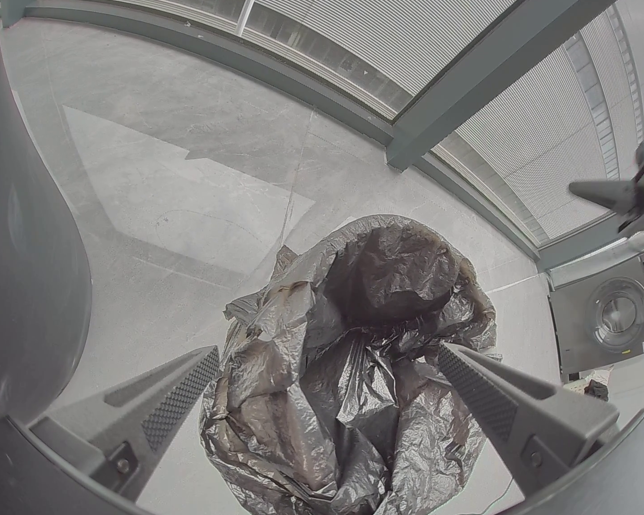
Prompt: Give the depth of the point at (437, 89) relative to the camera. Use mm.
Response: approx. 505 millimetres

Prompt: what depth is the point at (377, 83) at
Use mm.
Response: approx. 564 millimetres

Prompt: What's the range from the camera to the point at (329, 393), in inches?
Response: approx. 9.9 inches

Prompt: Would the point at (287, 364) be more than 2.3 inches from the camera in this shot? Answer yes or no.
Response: yes

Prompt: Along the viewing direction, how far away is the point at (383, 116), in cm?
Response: approx. 66.3 centimetres

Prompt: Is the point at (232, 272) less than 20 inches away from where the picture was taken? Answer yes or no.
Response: yes

